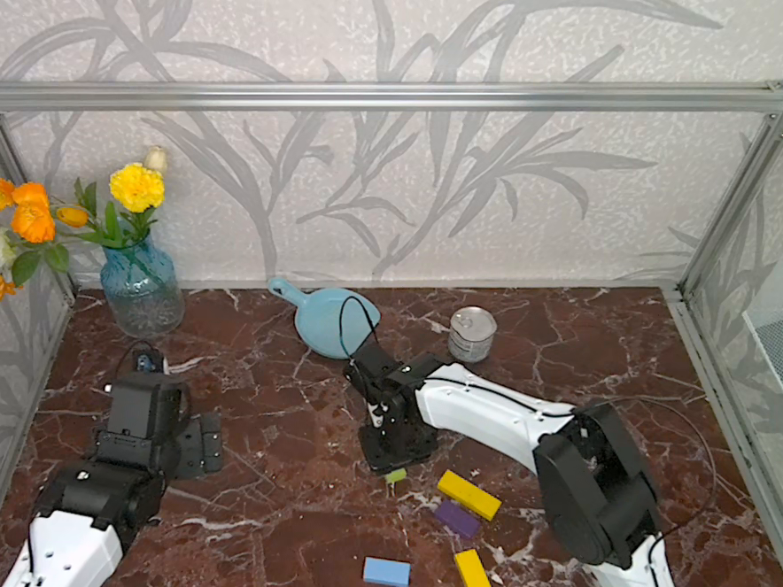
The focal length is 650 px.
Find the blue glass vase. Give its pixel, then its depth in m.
(143, 288), 1.073 m
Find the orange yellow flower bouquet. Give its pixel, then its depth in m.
(40, 232), 0.809 m
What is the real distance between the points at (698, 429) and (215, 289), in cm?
86.6
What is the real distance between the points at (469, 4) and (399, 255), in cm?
45.6
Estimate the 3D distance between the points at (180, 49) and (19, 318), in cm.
53.5
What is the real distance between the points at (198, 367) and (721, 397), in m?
0.89
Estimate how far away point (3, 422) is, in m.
1.07
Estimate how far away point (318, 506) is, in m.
0.95
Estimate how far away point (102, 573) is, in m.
0.52
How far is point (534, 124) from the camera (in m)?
1.03
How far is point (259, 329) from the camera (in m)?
1.17
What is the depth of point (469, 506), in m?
0.94
